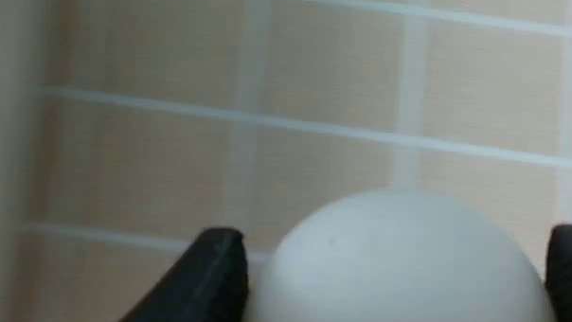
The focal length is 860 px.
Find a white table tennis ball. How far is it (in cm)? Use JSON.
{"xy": [400, 307], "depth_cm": 9.0}
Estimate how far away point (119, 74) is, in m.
0.245
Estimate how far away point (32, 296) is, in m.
0.235
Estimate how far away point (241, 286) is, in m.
0.108
